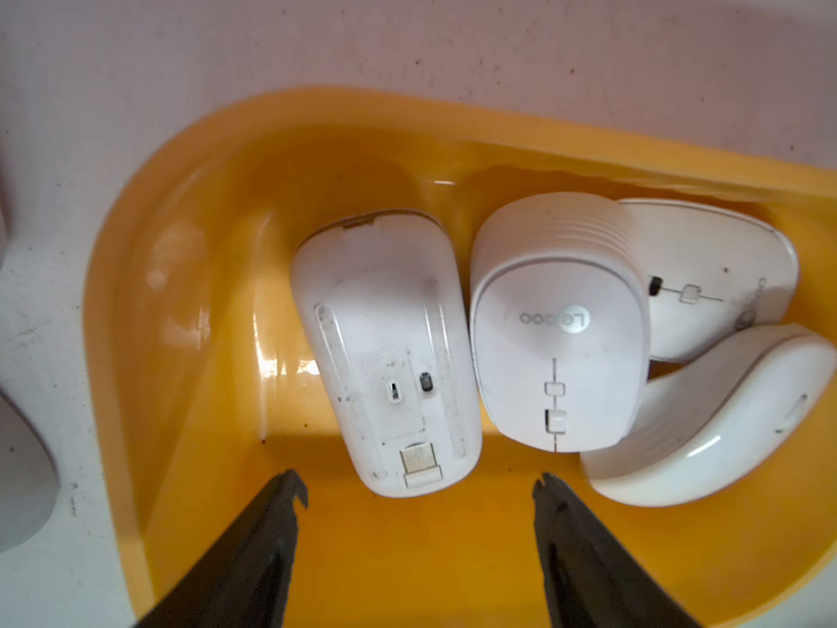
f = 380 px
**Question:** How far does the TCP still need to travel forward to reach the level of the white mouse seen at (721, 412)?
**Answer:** About 3.8 cm

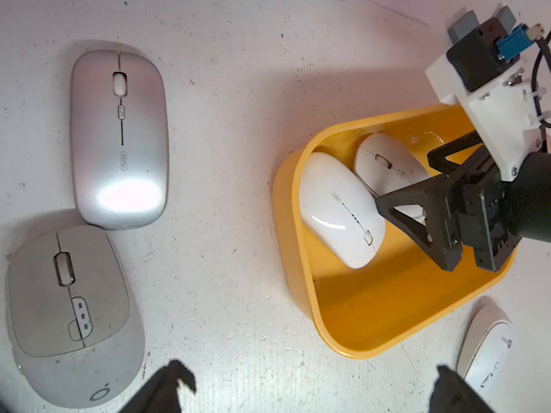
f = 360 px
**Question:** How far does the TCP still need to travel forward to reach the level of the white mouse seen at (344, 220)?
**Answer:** About 19.2 cm

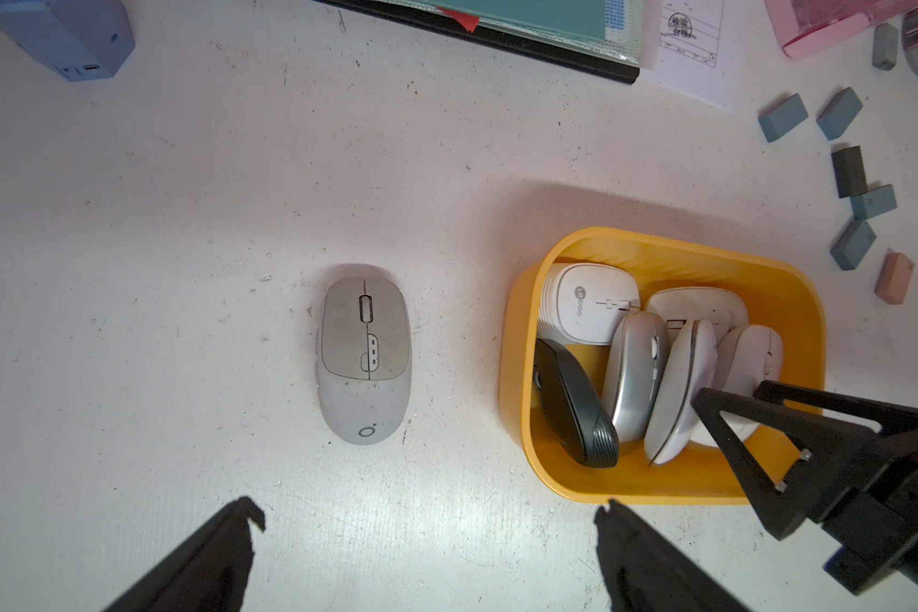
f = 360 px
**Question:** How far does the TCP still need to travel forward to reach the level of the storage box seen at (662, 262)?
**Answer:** About 19.5 cm

